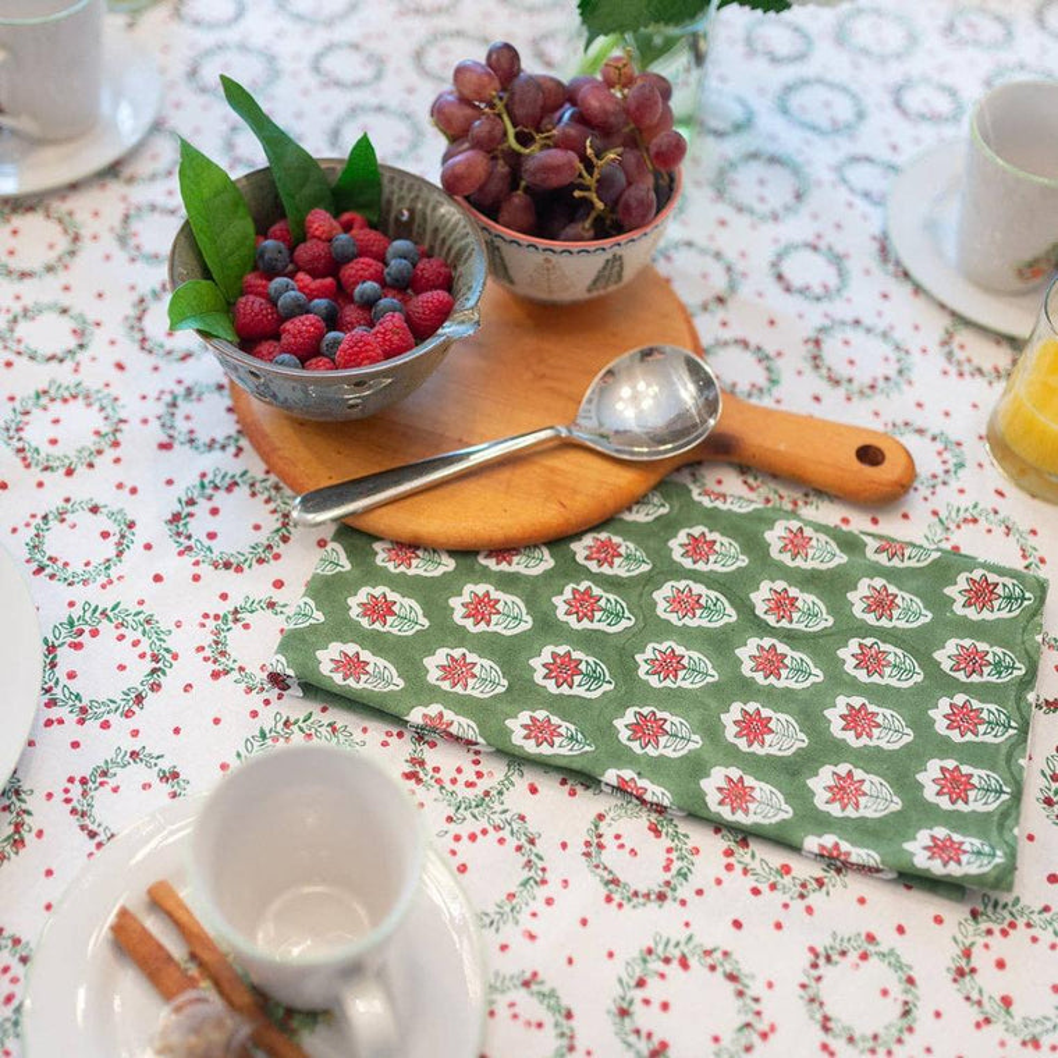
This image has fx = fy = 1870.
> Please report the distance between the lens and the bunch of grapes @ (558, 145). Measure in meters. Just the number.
0.877
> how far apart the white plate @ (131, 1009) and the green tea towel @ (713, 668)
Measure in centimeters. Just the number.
28.4
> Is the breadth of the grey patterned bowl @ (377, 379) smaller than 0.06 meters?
Nope.
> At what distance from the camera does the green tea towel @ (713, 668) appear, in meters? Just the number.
0.821
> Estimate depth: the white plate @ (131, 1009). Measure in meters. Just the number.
0.709
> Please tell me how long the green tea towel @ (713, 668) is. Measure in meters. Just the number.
0.320
